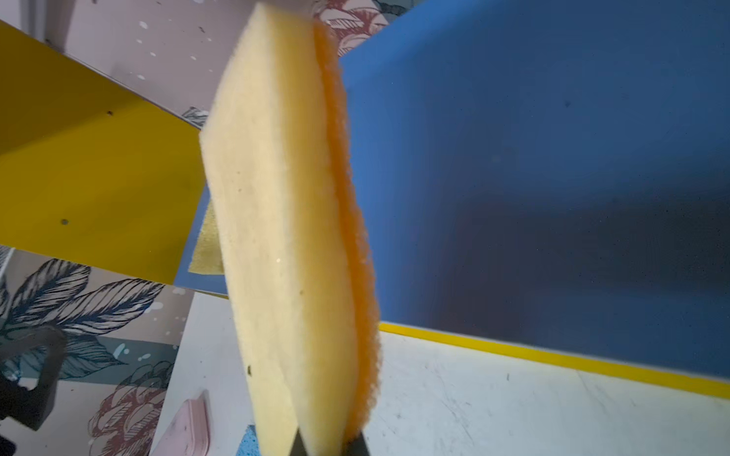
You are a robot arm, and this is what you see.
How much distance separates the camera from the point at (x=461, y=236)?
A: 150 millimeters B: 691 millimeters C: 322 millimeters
A
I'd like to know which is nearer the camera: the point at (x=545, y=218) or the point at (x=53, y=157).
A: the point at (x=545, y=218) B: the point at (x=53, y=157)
A
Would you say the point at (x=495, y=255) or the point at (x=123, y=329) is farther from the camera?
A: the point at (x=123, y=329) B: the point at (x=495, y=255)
A
